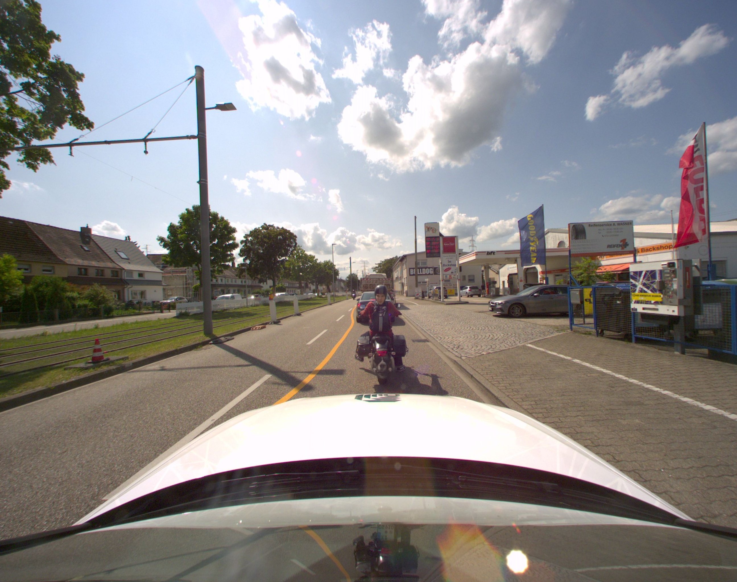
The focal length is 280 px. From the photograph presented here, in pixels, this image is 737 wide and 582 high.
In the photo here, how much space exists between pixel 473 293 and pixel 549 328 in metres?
27.3

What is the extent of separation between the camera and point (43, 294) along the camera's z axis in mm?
21654

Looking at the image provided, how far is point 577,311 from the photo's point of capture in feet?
26.4

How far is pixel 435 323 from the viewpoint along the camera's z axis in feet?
38.5

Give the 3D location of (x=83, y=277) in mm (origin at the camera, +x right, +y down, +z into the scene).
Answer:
(-33356, -1301, 31677)

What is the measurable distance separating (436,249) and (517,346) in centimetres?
1973

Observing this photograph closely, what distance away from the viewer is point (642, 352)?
5285mm

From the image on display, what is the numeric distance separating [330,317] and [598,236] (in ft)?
41.9

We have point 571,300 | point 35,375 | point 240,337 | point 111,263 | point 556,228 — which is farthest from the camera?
point 111,263

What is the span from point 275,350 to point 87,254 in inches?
1662

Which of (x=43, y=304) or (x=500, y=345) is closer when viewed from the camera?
(x=500, y=345)

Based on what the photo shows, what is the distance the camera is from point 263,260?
1540 inches

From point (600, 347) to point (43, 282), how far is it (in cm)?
3557

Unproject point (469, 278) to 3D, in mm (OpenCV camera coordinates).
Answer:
(20685, -2225, 59562)

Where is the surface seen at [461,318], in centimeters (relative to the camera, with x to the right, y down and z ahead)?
(404, 133, 1277)

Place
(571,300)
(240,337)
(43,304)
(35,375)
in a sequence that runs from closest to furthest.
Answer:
(35,375)
(571,300)
(240,337)
(43,304)

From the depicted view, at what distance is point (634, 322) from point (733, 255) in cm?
2440

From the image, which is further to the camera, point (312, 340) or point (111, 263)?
point (111, 263)

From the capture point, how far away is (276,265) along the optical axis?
42.0 metres

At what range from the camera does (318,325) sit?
12.6 m

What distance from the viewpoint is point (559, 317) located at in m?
11.7

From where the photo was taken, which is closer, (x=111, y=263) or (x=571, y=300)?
(x=571, y=300)

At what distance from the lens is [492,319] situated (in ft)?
37.9
